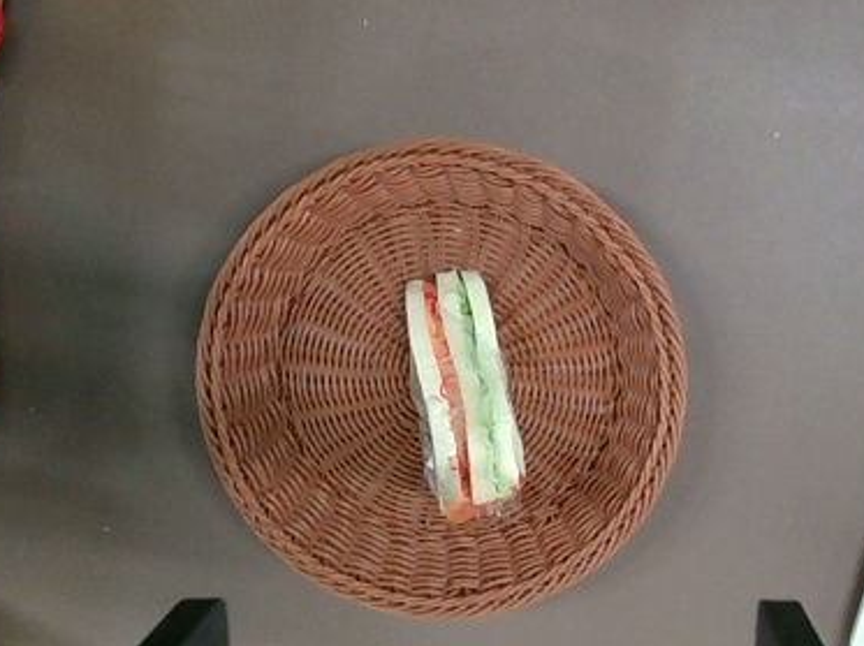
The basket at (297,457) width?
29.8 centimeters
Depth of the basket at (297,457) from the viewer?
58.5 centimeters
